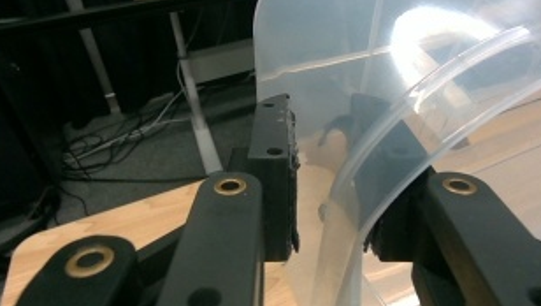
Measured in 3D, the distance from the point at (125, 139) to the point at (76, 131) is 0.32 m.
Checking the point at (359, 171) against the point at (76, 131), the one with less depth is the point at (359, 171).
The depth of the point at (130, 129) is 1.94 m.
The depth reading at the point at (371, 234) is 0.09 m.
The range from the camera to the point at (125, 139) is 1.88 m.
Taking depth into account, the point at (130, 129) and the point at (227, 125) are 0.49 m apart.
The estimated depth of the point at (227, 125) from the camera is 1.89 m.
